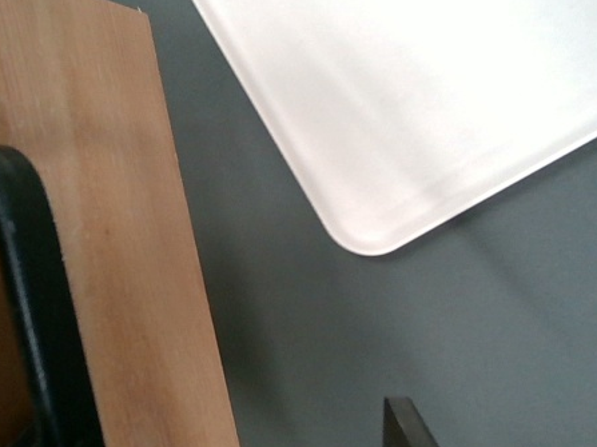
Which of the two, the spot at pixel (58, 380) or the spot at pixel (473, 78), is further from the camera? spot at pixel (473, 78)
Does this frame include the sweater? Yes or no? no
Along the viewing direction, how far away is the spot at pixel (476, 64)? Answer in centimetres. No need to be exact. 31
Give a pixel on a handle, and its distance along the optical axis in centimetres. (27, 310), 11 centimeters
